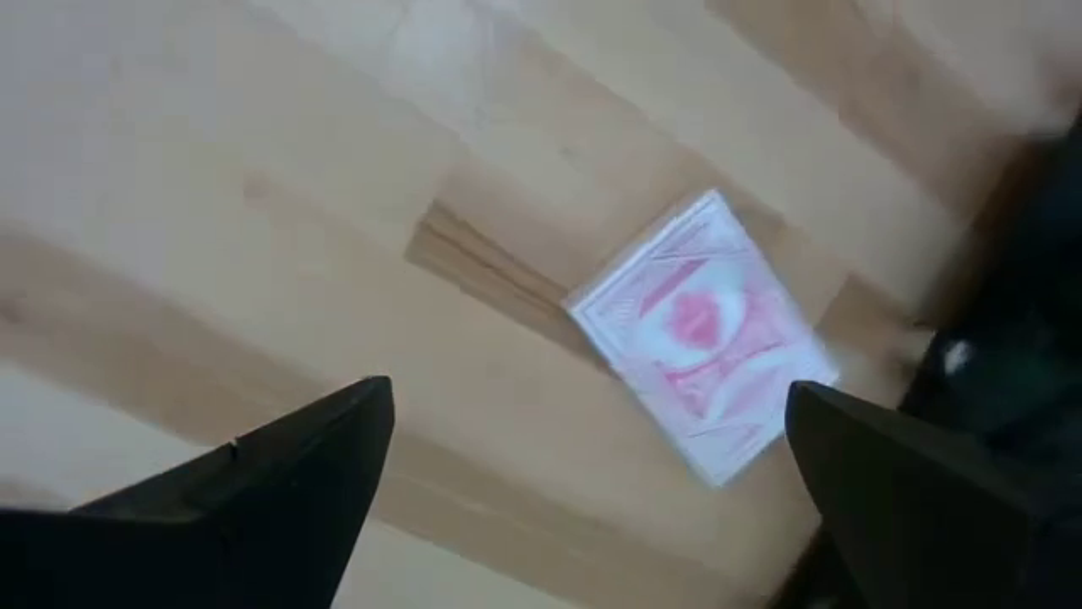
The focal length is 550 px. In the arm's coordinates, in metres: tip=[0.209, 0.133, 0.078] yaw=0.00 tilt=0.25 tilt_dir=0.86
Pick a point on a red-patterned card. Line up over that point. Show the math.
Red-patterned card: at (694, 323)
Where the gripper would land: (531, 316)
Error right in the image ≈ 0.056 m
Error up in the image ≈ -0.001 m
Image right, in the arm's axes = (cos(yaw), sin(yaw)) = (cos(0.00), sin(0.00)) = (1.000, 0.000)
Image up, in the arm's axes = (-sin(yaw), cos(yaw)) = (0.000, 1.000)
Move = error right × image right + error up × image up = 0.056 × (1.000, 0.000) + (-0.001) × (0.000, 1.000) = (0.056, -0.001) m
New position = tip + move = (0.209, 0.133) + (0.056, -0.001) = (0.265, 0.132) m
Distance to move = √(0.056² + (-0.001)²) = 0.056 m
Lined up before moving (within 0.02 m)? 0.056 ≥ 0.02, so no
